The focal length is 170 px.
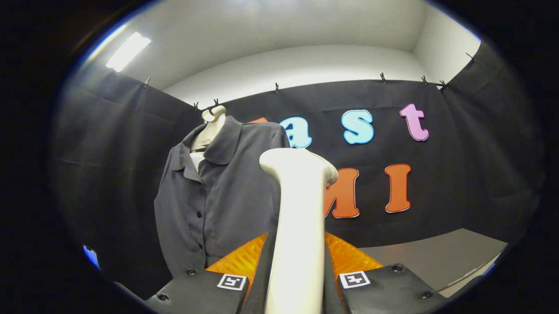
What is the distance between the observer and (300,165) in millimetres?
156

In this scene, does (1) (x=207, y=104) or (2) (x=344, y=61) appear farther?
(2) (x=344, y=61)

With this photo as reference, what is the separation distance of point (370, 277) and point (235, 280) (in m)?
0.069

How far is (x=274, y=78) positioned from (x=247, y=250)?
2349mm

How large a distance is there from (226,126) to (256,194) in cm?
21.3

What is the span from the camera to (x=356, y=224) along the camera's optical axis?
0.843m

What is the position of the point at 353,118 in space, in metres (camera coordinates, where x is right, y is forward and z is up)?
(0.488, 1.008, 0.303)

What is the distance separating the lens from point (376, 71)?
1.646 meters

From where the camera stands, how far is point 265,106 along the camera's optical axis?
1285 mm

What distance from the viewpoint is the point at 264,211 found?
0.308 meters

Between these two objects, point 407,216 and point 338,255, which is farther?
point 407,216

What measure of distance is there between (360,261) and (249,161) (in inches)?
12.64

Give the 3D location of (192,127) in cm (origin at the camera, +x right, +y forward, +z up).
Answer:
(-79.8, 135.3, 31.4)

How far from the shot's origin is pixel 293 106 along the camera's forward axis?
3.913ft

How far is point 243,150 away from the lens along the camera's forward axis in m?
0.383

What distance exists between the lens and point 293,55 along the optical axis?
209.6 cm

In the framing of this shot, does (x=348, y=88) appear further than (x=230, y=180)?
Yes

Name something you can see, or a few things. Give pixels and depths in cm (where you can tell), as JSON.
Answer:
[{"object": "grey worktop", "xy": [437, 260]}, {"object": "cream mannequin form", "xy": [211, 126], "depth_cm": 47.8}, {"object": "white garment steamer", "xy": [295, 240], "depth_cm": 9.2}, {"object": "grey button-front shirt", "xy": [214, 200], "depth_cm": 36.1}]
